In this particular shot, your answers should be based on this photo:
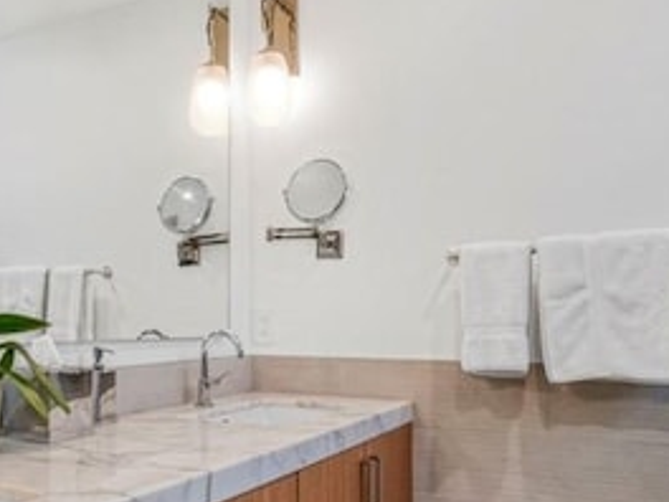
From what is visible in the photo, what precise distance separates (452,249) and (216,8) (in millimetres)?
1093

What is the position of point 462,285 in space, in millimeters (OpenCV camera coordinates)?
(323, 102, 2079)

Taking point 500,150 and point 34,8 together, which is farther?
point 500,150

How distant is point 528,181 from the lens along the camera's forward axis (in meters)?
2.14

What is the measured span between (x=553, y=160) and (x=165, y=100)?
1.11 m

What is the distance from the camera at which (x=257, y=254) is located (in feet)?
8.00

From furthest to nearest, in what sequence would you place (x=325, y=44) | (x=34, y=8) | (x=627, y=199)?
1. (x=325, y=44)
2. (x=627, y=199)
3. (x=34, y=8)

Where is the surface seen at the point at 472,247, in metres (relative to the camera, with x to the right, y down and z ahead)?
(0.35, 0.00, 2.09)

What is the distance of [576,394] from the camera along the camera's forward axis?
2028 mm

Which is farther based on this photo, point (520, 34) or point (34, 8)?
point (520, 34)

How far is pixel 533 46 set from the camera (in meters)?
2.19

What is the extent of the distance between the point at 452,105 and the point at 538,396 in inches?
33.5

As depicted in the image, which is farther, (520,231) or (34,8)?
(520,231)

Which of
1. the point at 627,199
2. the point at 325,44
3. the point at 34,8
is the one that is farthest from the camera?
the point at 325,44

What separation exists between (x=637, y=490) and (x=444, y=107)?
114 cm

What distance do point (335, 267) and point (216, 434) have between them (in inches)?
34.7

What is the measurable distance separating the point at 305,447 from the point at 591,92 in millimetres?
1246

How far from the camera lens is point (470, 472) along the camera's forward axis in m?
2.09

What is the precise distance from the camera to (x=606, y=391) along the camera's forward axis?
2.01m

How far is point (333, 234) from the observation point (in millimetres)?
2322

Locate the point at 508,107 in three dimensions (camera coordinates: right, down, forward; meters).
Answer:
(0.44, -0.38, 2.19)

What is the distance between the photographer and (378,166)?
230cm

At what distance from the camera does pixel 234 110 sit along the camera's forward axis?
8.00 ft
